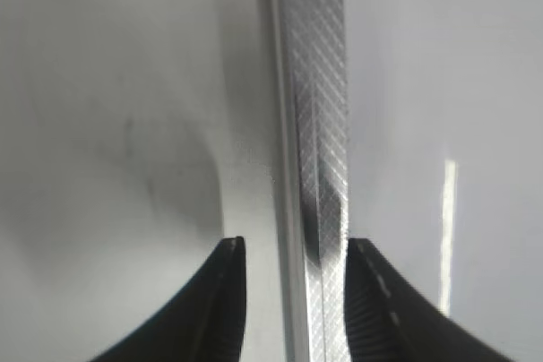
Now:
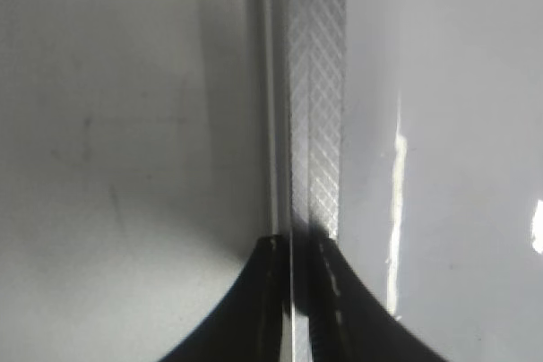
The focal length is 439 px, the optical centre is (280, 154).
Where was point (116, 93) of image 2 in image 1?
[153, 101]
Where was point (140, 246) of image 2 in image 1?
[171, 237]
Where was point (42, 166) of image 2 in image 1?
[91, 163]
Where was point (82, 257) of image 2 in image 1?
[122, 245]
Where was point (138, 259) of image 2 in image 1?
[170, 249]
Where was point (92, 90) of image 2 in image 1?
[134, 99]
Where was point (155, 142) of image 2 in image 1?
[185, 143]
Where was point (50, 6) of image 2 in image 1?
[101, 29]
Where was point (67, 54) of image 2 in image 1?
[114, 68]
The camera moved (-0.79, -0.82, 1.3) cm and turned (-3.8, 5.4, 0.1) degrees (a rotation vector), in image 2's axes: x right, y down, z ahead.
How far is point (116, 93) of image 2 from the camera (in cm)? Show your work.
Same point in image 1: (153, 101)
Lens distortion: small
With the camera's turn undone = (153, 101) rotated by (3.8, -5.4, -0.1) degrees = (105, 69)
Shift in y = 69 - 93 = -24 px
Pixels from centre = 69 - 154 = -85 px
Depth = (focal length * move down - pixels from centre * move ahead) / shift = (439 * (-0.82) - (-85) * 1.3) / (-24) = (-359.98 - (-110.5)) / (-24) = -249.48 / (-24) = 10.4 cm
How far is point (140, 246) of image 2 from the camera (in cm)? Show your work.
Same point in image 1: (171, 237)
Lens distortion: small
With the camera's turn undone = (171, 237) rotated by (3.8, -5.4, -0.1) degrees = (127, 209)
Shift in y = 209 - 246 = -37 px
Pixels from centre = 209 - 154 = 55 px
Depth = (focal length * move down - pixels from centre * move ahead) / shift = (439 * (-0.82) - 55 * 1.3) / (-37) = (-359.98 - 71.5) / (-37) = -431.48 / (-37) = 11.7 cm
